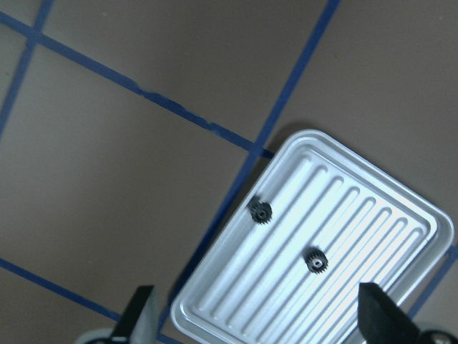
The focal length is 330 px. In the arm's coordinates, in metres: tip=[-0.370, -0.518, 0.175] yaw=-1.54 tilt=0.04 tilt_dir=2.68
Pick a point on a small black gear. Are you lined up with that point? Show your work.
Small black gear: pixel (260, 211)
Going straight down, the gripper lands at: (246, 204)
Offset right in the image: about 0.014 m
Offset up in the image: about -0.006 m
Image right, in the arm's axes = (cos(yaw), sin(yaw)) = (cos(-1.54), sin(-1.54)) = (0.031, -1.000)
Image up, in the arm's axes = (-sin(yaw), cos(yaw)) = (1.000, 0.031)
Move = offset right * image right + offset up * image up = 0.014 * (0.031, -1.000) + (-0.006) * (1.000, 0.031) = (-0.006, -0.014) m
Goal = tip + move = (-0.370, -0.518) + (-0.006, -0.014) = (-0.376, -0.532) m
Distance to move = sqrt((-0.006)^2 + (-0.014)^2) = 0.015 m
Lined up (within 0.02 m)? 0.015 < 0.02, so yes
